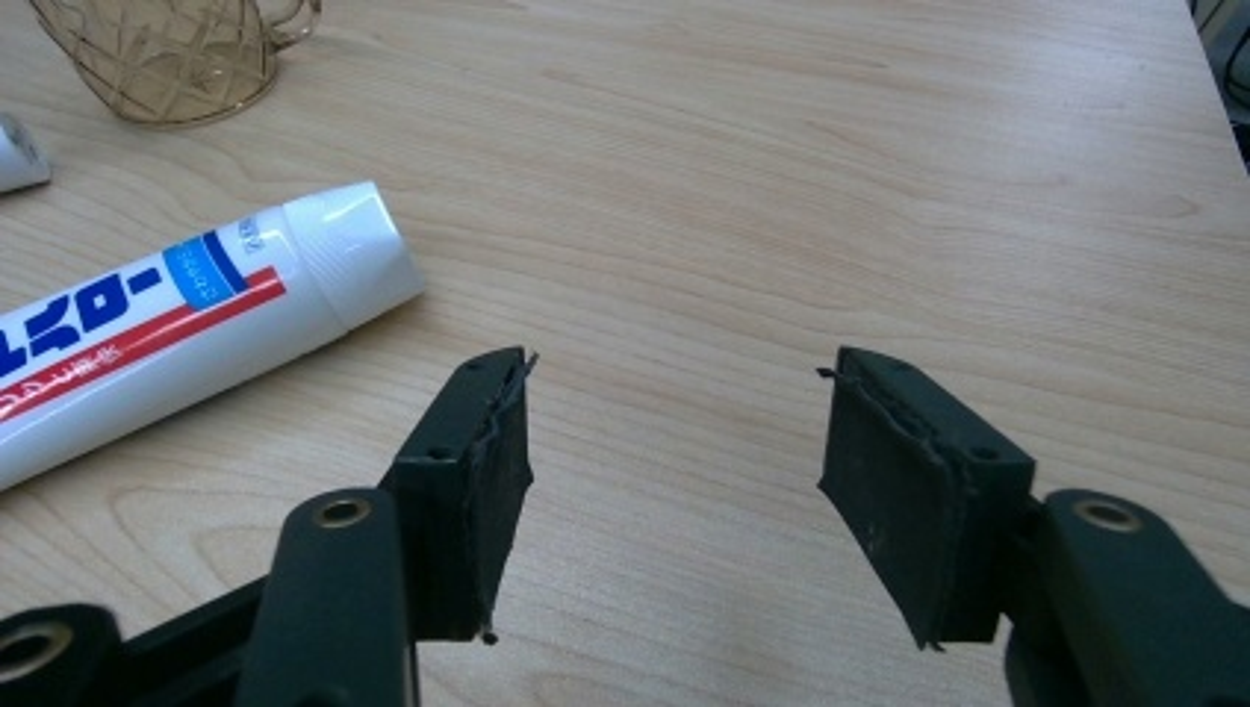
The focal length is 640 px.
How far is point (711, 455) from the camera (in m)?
0.168
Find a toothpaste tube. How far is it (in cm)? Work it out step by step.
Position in the image: (184, 322)
Edge pixels: (153, 254), (215, 391)
Size in the image = √((215 − 153)² + (391 − 254)²) = 150 px
Physical size ≈ 3.9 cm
Distance from the camera = focal length × physical size / size in the image = 640 × 3.9 / 150 = 16.6 cm
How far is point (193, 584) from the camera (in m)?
0.148
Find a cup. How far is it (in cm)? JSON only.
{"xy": [175, 57], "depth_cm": 24.4}
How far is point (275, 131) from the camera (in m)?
0.258
